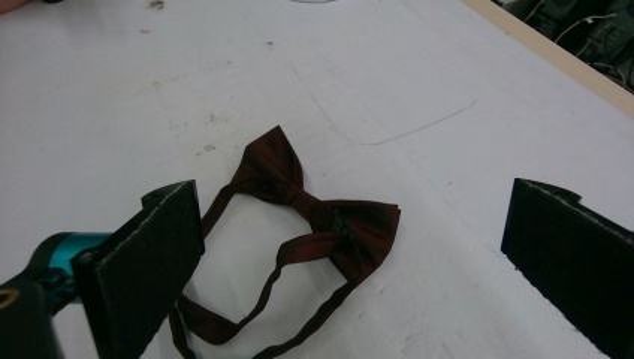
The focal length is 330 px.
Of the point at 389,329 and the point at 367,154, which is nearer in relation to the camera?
the point at 389,329

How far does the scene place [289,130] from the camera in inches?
10.61

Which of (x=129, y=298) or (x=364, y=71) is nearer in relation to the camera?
(x=129, y=298)

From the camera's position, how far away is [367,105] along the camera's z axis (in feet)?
0.95

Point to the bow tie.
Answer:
(322, 214)

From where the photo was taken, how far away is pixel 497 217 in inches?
8.93

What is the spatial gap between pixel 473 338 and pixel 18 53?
463mm

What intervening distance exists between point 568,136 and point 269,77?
0.27 meters

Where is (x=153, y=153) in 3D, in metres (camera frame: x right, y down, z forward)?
(-0.128, -0.020, 0.253)

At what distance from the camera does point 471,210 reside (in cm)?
23.0

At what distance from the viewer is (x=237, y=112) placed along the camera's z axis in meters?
0.28

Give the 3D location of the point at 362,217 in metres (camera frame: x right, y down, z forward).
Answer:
(0.029, 0.025, 0.208)

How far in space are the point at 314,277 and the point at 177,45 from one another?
277 mm

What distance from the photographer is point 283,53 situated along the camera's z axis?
0.33 meters

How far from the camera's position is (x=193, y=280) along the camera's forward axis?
0.649 feet

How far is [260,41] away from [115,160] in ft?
0.61

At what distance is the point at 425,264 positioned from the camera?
0.678ft

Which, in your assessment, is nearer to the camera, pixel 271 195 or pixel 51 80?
pixel 271 195
